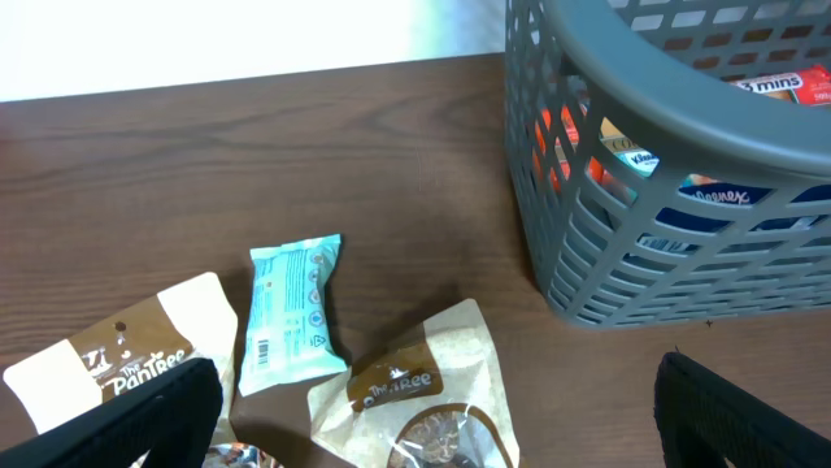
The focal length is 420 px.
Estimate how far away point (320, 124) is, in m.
0.496
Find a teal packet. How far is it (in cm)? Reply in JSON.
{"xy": [290, 355], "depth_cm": 32.7}
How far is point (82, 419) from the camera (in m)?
0.069
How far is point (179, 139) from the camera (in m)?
0.497
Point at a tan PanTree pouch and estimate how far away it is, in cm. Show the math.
Position in the image: (410, 411)
Endpoints: (312, 426), (501, 380)
Span in the image = √((501 - 312)² + (426 - 380)²) = 195 px
Physical span ≈ 14.4 cm
Depth = focal length · physical span / span in the image = 420 · 14.4 / 195 = 31.0 cm
